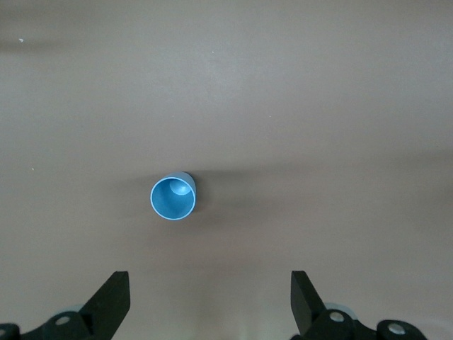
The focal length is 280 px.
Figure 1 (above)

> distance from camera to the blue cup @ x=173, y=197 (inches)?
22.2in
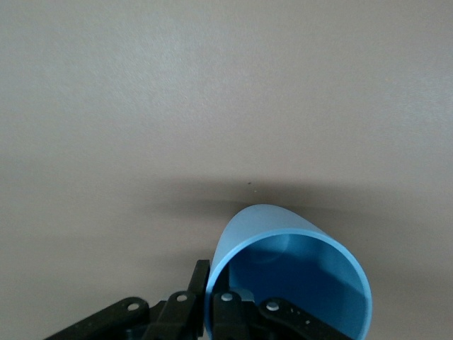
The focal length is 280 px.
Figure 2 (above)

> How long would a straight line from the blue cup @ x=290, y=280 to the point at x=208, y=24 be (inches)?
7.4in
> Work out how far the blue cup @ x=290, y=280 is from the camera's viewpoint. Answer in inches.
7.6in
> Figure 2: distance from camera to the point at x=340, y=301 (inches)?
5.8in
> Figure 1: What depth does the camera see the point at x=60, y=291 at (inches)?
24.7in
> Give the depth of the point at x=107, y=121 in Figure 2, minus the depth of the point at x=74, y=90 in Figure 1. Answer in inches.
-12.4in
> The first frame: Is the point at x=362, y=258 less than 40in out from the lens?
yes
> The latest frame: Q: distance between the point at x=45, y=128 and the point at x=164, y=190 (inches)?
3.9in
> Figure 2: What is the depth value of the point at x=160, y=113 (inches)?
8.0in
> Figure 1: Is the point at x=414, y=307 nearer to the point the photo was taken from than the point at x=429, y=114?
no
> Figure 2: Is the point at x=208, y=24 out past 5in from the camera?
yes
